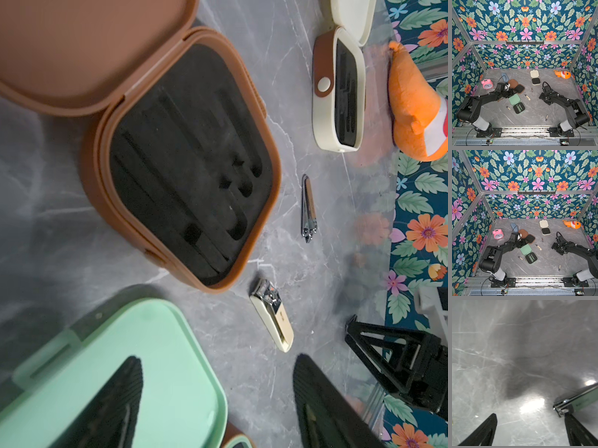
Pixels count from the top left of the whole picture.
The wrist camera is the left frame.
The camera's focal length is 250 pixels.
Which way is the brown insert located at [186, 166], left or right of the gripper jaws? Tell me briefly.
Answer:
Going by the photo, left.
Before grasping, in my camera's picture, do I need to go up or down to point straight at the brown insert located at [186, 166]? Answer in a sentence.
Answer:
Nudge it up.
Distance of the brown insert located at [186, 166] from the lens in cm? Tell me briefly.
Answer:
12.5 cm.
